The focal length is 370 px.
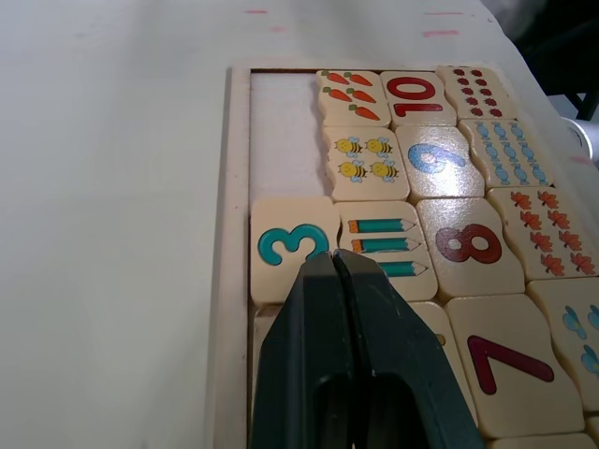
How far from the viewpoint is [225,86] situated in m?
0.160

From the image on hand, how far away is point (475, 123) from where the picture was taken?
0.491ft

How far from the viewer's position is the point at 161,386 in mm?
94

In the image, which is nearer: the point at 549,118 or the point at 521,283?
the point at 521,283

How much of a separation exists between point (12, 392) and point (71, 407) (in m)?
0.016

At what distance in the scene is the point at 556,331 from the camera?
0.104 m

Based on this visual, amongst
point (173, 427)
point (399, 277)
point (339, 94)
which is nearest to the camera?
point (173, 427)

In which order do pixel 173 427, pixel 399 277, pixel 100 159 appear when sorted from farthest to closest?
pixel 100 159 → pixel 399 277 → pixel 173 427

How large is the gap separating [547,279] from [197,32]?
0.184 m

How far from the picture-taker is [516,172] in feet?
0.449

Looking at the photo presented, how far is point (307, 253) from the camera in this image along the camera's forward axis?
0.369ft

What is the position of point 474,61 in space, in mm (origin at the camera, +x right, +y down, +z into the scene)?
(87, -83, 183)

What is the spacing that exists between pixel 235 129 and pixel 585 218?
13.2cm

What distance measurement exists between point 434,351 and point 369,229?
0.058 meters

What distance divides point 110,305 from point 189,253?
0.026m

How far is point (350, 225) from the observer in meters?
0.119

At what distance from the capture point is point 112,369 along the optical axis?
0.314ft

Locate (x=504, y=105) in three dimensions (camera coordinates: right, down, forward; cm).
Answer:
(8.9, -5.3, 15.9)

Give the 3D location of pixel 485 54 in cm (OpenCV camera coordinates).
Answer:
(9.5, -8.9, 18.8)

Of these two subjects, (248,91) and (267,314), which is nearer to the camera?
(267,314)

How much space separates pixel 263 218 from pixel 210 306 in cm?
3.2

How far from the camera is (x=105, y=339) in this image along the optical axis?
100 mm

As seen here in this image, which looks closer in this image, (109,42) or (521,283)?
(521,283)
